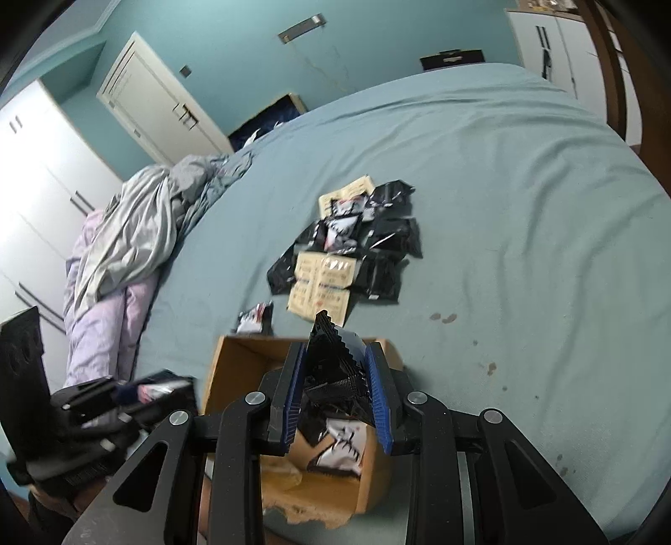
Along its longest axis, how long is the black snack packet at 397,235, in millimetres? 63mm
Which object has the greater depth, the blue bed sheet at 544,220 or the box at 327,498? the blue bed sheet
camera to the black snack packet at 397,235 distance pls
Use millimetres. 289mm
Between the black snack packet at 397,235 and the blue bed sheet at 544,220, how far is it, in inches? 7.4in
